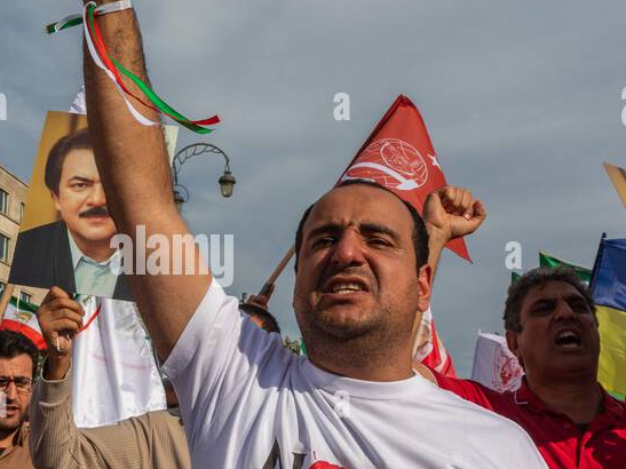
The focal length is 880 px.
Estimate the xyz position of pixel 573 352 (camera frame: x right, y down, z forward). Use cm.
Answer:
(90, 42, 323)

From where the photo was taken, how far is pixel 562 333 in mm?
3281

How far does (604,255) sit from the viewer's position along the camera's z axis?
21.7 feet

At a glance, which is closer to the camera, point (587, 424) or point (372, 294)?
point (372, 294)

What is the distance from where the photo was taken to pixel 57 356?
2.92 metres

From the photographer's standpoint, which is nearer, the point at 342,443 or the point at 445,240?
the point at 342,443

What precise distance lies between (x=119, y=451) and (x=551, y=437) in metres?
1.55

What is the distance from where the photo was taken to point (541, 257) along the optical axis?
34.1 ft

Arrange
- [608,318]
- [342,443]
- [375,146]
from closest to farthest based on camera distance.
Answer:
1. [342,443]
2. [375,146]
3. [608,318]

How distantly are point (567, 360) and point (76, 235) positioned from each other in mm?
2459

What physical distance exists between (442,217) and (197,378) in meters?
1.21

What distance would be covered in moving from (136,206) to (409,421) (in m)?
0.71

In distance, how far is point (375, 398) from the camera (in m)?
1.85

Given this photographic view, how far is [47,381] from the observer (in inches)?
115

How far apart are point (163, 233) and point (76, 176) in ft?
9.50

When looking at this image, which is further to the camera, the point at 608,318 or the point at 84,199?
the point at 608,318

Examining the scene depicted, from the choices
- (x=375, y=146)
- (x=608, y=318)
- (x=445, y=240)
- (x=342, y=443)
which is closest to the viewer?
(x=342, y=443)

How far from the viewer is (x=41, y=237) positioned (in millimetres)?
4478

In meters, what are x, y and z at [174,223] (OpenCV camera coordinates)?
(-0.29, -0.02, 1.82)

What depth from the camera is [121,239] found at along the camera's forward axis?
1922 millimetres

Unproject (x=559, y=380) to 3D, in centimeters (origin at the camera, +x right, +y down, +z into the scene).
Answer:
(85, 52, 324)

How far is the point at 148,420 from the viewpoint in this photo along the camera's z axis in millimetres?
3502

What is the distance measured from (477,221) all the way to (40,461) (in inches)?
66.4
